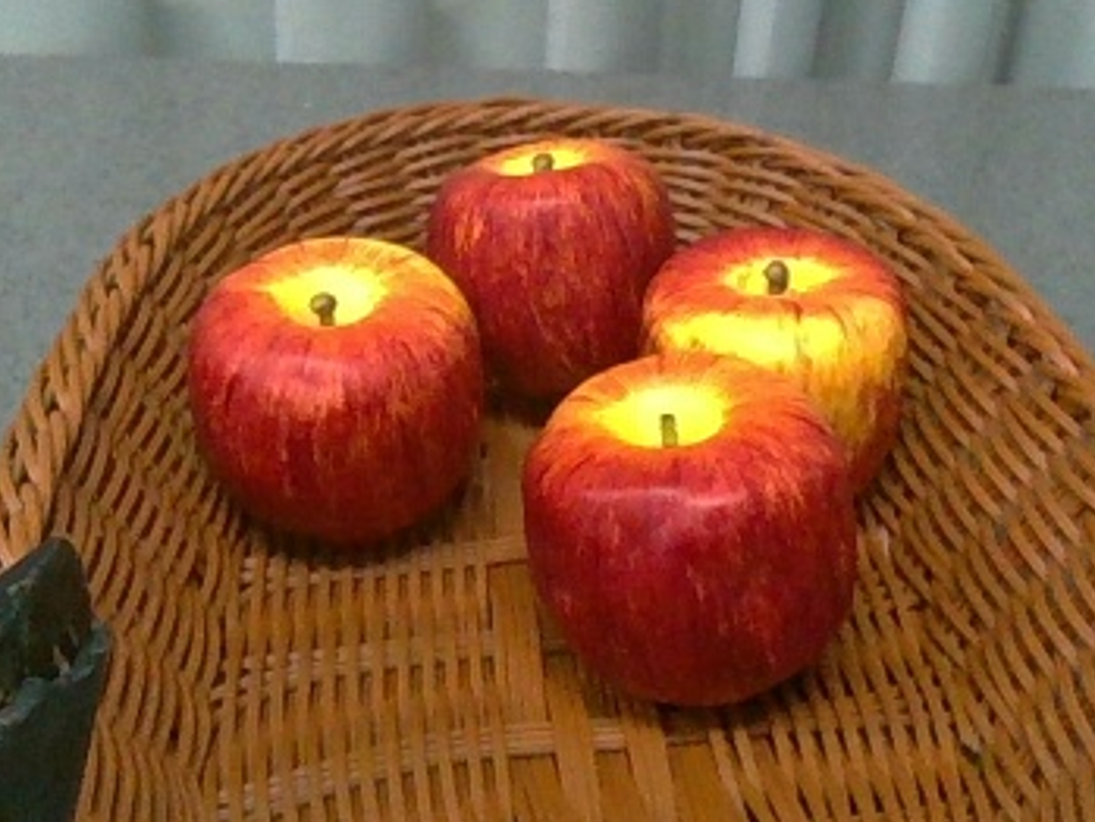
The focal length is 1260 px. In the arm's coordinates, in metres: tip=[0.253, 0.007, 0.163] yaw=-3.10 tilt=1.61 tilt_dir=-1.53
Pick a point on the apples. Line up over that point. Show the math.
Apples: at (682, 519)
Spot straight below the gripper: below the image
Offset right in the image ≈ 0.032 m
Offset up in the image ≈ 0.114 m
Image right, in the arm's axes = (cos(yaw), sin(yaw)) = (cos(-3.10), sin(-3.10)) = (-0.999, -0.042)
Image up, in the arm's axes = (-sin(yaw), cos(yaw)) = (0.042, -0.999)
Move = offset right · image right + offset up · image up = 0.032 · (-0.999, -0.042) + 0.114 · (0.042, -0.999) = (-0.027, -0.115) m
New position = tip + move = (0.253, 0.007) + (-0.027, -0.115) = (0.226, -0.108) m
Length of the move = √((-0.027)² + (-0.115)²) = 0.118 m
Lined up before moving (within 0.02 m)? 0.118 ≥ 0.02, so no
